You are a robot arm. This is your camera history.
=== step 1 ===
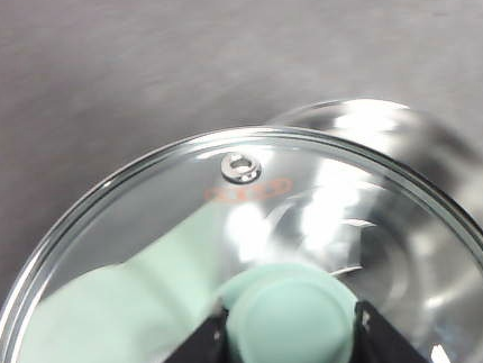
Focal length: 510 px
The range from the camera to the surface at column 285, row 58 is 45.5 centimetres.
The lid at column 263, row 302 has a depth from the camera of 10.9 centimetres.
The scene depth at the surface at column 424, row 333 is 15.6 centimetres.
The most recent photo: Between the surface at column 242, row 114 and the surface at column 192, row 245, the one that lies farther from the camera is the surface at column 242, row 114.
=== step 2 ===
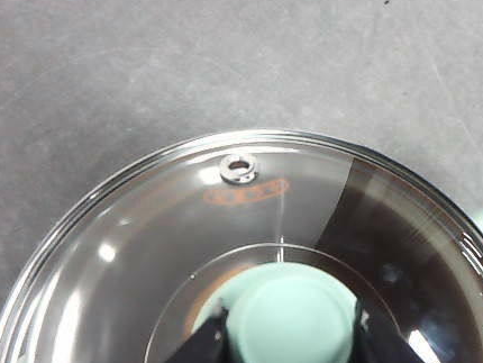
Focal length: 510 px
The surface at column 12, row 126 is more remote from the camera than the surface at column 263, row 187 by 18.1 centimetres.
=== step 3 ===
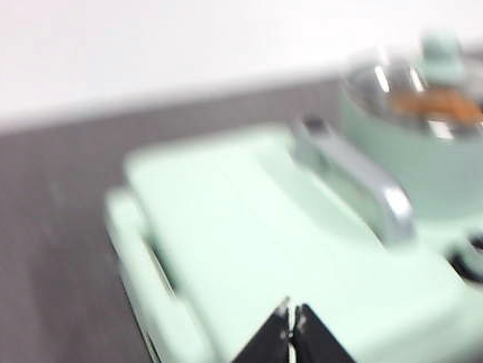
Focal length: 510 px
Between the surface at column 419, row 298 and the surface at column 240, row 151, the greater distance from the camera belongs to the surface at column 240, row 151.
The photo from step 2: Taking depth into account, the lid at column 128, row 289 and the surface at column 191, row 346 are 7.7 centimetres apart.
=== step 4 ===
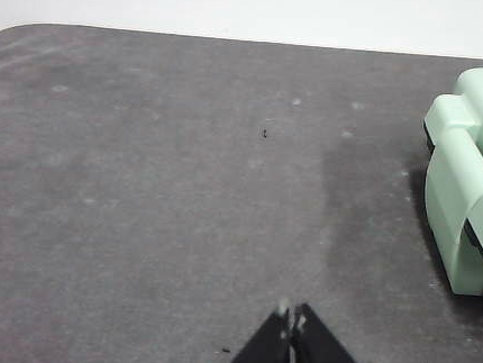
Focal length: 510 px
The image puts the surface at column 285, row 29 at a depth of 68.2 centimetres.
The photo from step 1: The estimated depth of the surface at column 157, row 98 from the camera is 43.1 centimetres.
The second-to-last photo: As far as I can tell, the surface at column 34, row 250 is 48.7 centimetres from the camera.
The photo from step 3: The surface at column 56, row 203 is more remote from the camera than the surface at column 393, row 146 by 16.2 centimetres.
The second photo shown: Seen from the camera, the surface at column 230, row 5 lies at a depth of 41.3 centimetres.
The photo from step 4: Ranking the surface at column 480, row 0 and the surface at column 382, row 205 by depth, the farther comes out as the surface at column 480, row 0.
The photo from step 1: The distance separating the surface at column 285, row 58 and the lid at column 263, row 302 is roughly 37.3 centimetres.
